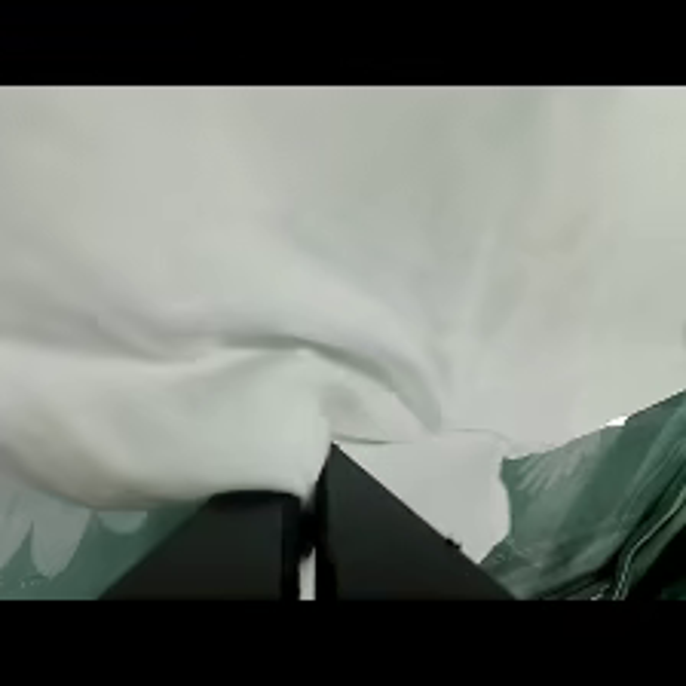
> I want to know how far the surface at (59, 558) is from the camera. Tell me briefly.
The estimated depth of the surface at (59, 558) from the camera is 0.183 m.
